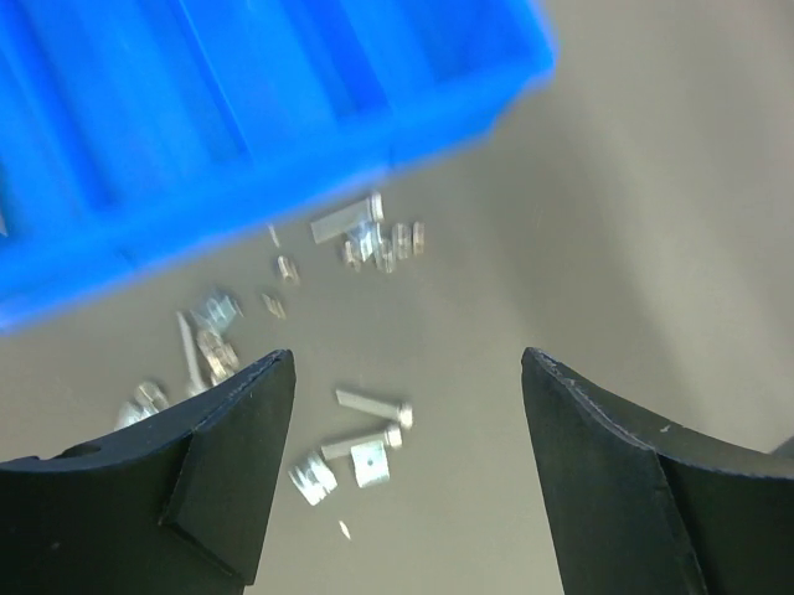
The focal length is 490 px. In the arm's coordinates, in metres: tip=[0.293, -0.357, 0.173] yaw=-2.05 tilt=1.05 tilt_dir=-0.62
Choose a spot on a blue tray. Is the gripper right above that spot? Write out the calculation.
Blue tray: at (169, 124)
Spot straight below the gripper: (350, 368)
Gap right in the image ~ -0.115 m
Gap up in the image ~ 0.148 m
Image right, in the arm's axes = (cos(yaw), sin(yaw)) = (cos(-2.05), sin(-2.05)) = (-0.461, -0.887)
Image up, in the arm's axes = (-sin(yaw), cos(yaw)) = (0.887, -0.461)
Move = gap right * image right + gap up * image up = -0.115 * (-0.461, -0.887) + 0.148 * (0.887, -0.461) = (0.184, 0.034) m
Goal = tip + move = (0.293, -0.357) + (0.184, 0.034) = (0.477, -0.323) m
Length of the move = sqrt(0.184**2 + 0.034**2) = 0.187 m
Lined up (within 0.02 m)? 0.187 >= 0.02, so no
